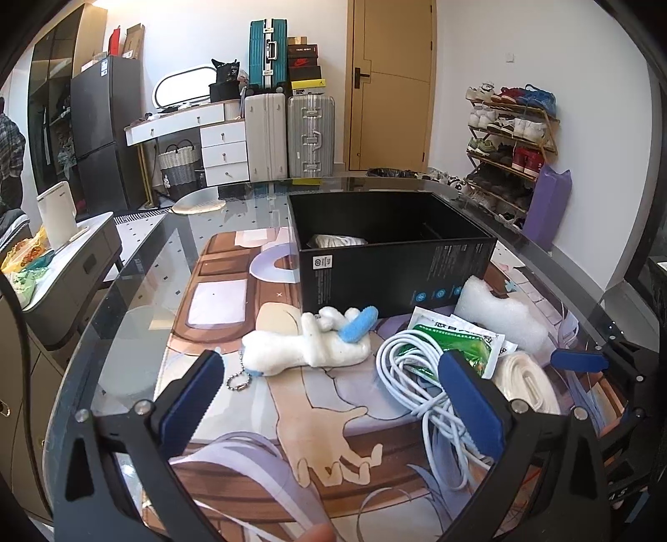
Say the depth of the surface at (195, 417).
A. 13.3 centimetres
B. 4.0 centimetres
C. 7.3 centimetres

C

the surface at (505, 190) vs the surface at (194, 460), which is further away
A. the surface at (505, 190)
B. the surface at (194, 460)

A

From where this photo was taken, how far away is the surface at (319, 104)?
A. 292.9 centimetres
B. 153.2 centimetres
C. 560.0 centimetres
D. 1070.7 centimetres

B

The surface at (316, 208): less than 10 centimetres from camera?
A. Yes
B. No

B

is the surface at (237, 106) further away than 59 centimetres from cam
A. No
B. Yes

B

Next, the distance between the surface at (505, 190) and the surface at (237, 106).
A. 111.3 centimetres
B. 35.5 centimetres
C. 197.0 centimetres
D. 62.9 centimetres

C

